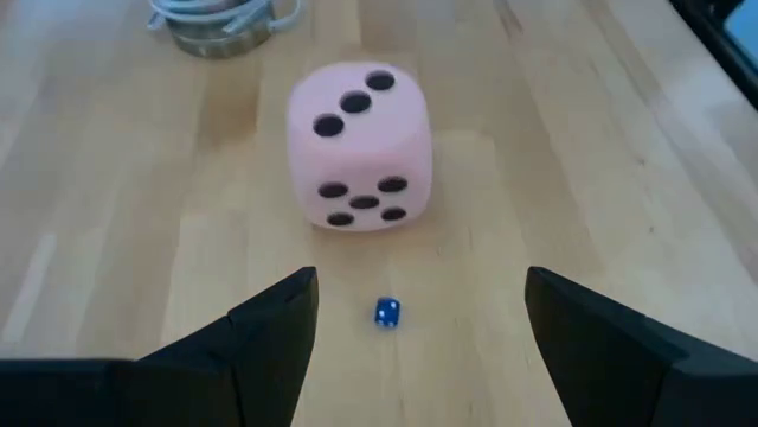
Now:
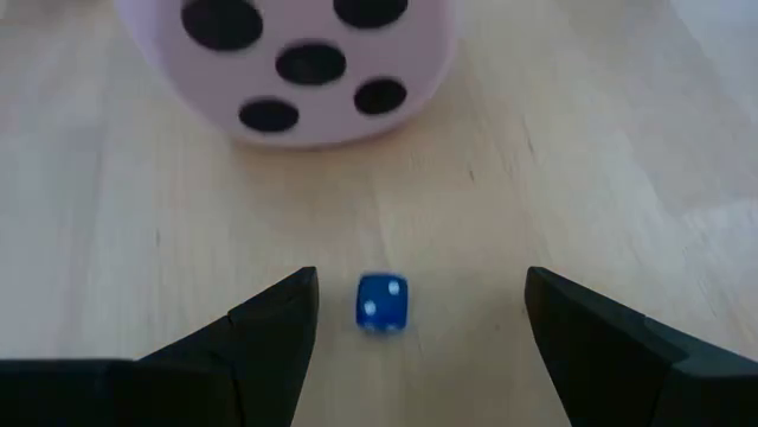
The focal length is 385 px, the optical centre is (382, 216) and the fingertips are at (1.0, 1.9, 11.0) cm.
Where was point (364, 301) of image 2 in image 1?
[379, 310]
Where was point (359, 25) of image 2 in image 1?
[385, 190]
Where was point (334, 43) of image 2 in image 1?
[375, 196]
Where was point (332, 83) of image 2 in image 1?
[371, 208]
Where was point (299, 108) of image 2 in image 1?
[354, 216]
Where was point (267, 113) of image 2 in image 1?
[339, 218]
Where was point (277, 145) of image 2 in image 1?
[342, 232]
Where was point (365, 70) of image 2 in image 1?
[387, 205]
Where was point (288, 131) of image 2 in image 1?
[348, 225]
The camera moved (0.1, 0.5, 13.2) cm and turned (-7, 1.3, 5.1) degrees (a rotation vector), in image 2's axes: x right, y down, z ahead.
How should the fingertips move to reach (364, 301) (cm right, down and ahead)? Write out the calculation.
Same point in image 1: (379, 310)
Lens distortion: small
With the camera's turn undone = (379, 310) rotated by (7, -1.3, -5.1) degrees = (377, 262)
Parallax in y = 262 - 301 = -39 px
Pixels from centre = 262 - 216 = 46 px
Depth = (focal length × move down - pixels from centre × move ahead) / parallax = (385 × 0.5 - 46 × 13.2) / (-39) = (192.5 - 607.2) / (-39) = -414.7 / (-39) = 10.6 cm
Right of the camera = (x - centre x) × depth / focal length = (364 - 382) × 10.6 / 385 = -0.5 cm
Down from the camera = (y - centre y) × depth / focal length = (301 - 216) × 10.6 / 385 = 2.3 cm
Offset = (right, down, depth) - fingertips = (-0.5, 2.3, 10.6) - (1.0, 1.9, 11.0) = (-1.5, 0.4, -0.4) cm
Is that point where the fingertips would close? yes
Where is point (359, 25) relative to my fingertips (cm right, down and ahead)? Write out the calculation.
Same point in image 1: (385, 190)
Lens distortion: small
With the camera's turn undone = (385, 190) rotated by (7, -1.3, -5.1) degrees = (372, 142)
Parallax in y = 142 - 25 = 117 px
Pixels from centre = 142 - 216 = -74 px
Depth = (focal length × move down - pixels from centre × move ahead) / parallax = (385 × 0.5 - (-74) × 13.2) / 117 = (192.5 - (-976.8)) / 117 = 1169.3 / 117 = 10.0 cm
Right of the camera = (x - centre x) × depth / focal length = (359 - 382) × 10.0 / 385 = -0.6 cm
Down from the camera = (y - centre y) × depth / focal length = (25 - 216) × 10.0 / 385 = -5.0 cm
Offset = (right, down, depth) - fingertips = (-0.6, -5.0, 10.0) - (1.0, 1.9, 11.0) = (-1.6, -6.9, -1.0) cm
Is that point where the fingertips would close? no
